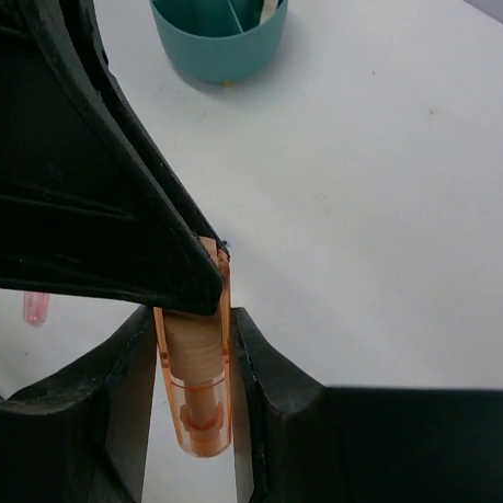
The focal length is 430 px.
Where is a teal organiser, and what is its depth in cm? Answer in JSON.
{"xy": [216, 41], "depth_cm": 42.4}
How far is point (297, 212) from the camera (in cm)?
47.7
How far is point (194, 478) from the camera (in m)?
0.429
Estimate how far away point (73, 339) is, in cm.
46.6
